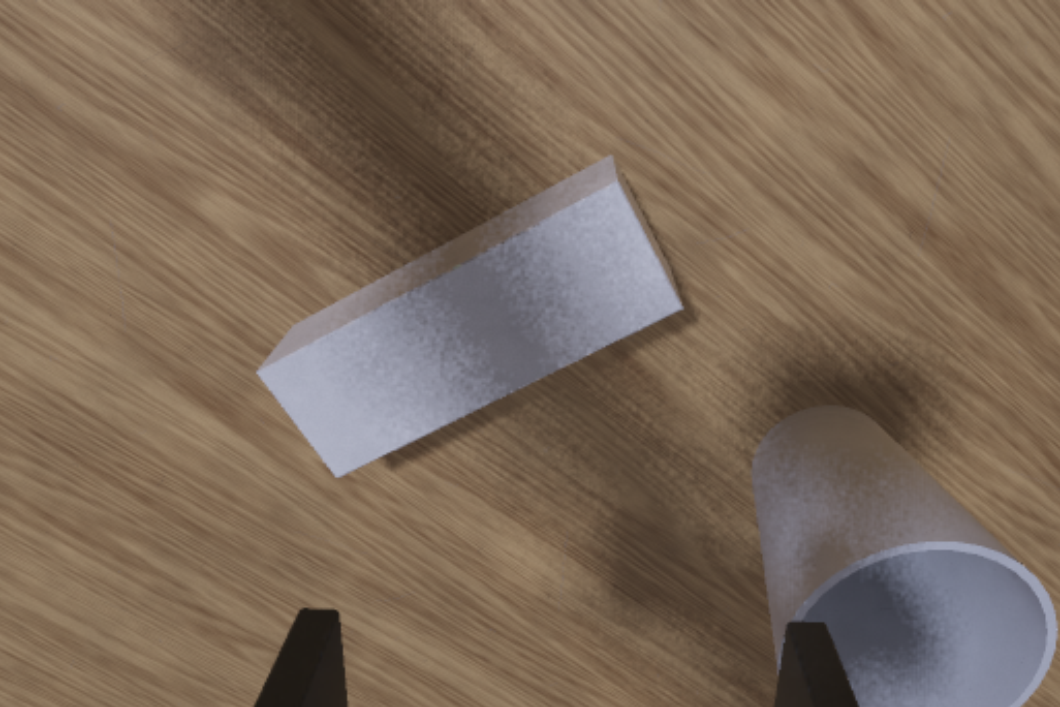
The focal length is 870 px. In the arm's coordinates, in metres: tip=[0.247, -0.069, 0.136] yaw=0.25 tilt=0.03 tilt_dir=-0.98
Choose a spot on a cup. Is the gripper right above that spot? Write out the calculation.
Cup: at (901, 615)
Spot straight below the gripper: (567, 315)
Offset right in the picture ≈ 0.129 m
Offset up in the picture ≈ -0.111 m
Picture right, in the arm's axes = (cos(yaw), sin(yaw)) = (cos(0.25), sin(0.25)) = (0.969, 0.247)
Picture up, in the arm's axes = (-sin(yaw), cos(yaw)) = (-0.247, 0.969)
Move = offset right × picture right + offset up × picture up = 0.129 × (0.969, 0.247) + (-0.111) × (-0.247, 0.969) = (0.152, -0.076) m
New position = tip + move = (0.247, -0.069) + (0.152, -0.076) = (0.399, -0.145) m
Distance to move = √(0.152² + (-0.076)²) = 0.170 m
Lined up (within 0.02 m)? 0.170 ≥ 0.02, so no
